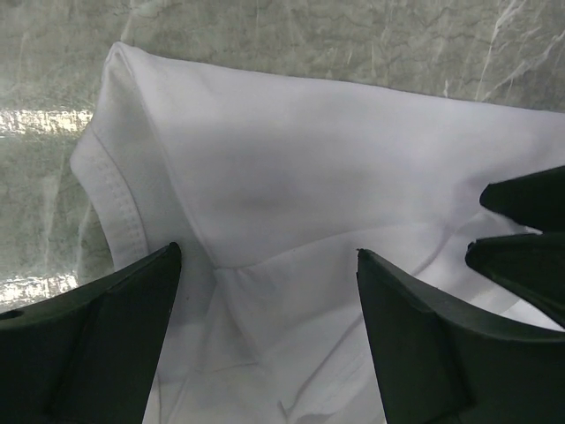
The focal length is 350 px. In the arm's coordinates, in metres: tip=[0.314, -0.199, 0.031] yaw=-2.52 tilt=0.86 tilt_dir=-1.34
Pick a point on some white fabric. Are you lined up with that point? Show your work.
White fabric: at (274, 176)
Where the gripper would land if lowered vertically: (257, 249)
Gap right in the picture ≈ 0.007 m
Gap up in the picture ≈ 0.034 m
Picture right, in the arm's axes = (cos(yaw), sin(yaw)) = (cos(-2.52), sin(-2.52)) = (-0.813, -0.582)
Picture up, in the arm's axes = (-sin(yaw), cos(yaw)) = (0.582, -0.813)
Move = gap right × picture right + gap up × picture up = 0.007 × (-0.813, -0.582) + 0.034 × (0.582, -0.813) = (0.014, -0.032) m
Goal = tip + move = (0.314, -0.199) + (0.014, -0.032) = (0.328, -0.231) m
Distance to move = √(0.014² + (-0.032)²) = 0.035 m
Lined up (within 0.02 m)? 0.035 ≥ 0.02, so no
